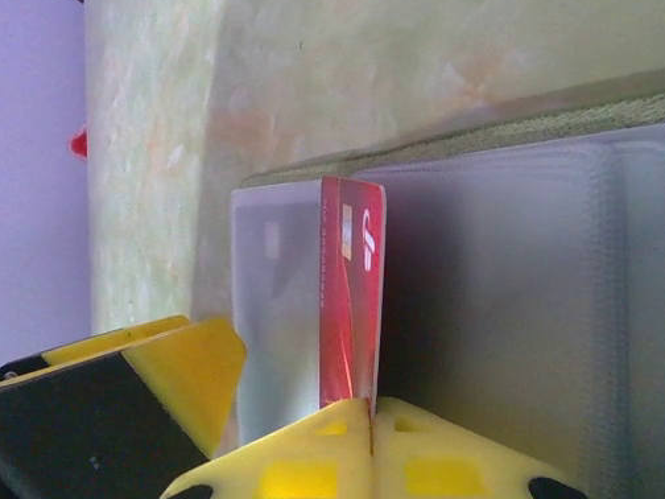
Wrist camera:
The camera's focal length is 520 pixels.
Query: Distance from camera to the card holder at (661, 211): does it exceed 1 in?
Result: yes
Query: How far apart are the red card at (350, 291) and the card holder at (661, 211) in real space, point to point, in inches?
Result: 2.3 in
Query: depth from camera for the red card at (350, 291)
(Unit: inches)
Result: 4.2 in
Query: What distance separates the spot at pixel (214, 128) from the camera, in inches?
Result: 8.5 in
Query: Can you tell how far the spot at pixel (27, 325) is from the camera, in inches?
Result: 22.8 in
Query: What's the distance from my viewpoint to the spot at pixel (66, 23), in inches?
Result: 22.4 in
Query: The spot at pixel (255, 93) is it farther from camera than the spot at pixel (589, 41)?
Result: yes
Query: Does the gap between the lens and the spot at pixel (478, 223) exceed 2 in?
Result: yes
